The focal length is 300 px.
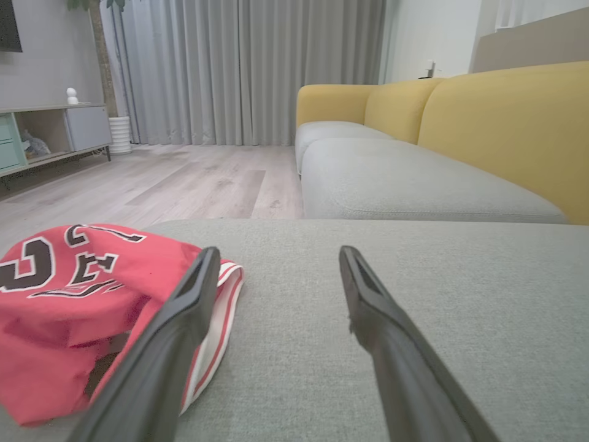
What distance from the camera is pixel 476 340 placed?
0.778 feet

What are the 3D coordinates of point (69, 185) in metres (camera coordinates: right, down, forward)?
(-1.524, -0.246, 1.931)

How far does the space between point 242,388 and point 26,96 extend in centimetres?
292.2

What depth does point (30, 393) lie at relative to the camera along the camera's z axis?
16.1cm

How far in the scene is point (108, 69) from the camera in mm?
2735

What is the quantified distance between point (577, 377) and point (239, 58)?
377.2 cm

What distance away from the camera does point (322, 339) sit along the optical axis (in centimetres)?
23.5

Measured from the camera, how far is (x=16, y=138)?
5.449 ft

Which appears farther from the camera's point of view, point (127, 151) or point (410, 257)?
point (127, 151)

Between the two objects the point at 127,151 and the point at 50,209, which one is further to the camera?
the point at 127,151

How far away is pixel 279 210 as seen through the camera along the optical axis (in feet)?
5.229

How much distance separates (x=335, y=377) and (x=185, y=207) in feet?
5.006

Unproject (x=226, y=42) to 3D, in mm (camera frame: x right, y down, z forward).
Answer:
(-752, -1963, 3289)

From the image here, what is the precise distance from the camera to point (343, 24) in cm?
326.2

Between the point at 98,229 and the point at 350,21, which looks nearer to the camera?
the point at 98,229

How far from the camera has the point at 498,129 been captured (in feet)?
3.302

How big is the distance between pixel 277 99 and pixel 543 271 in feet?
11.641
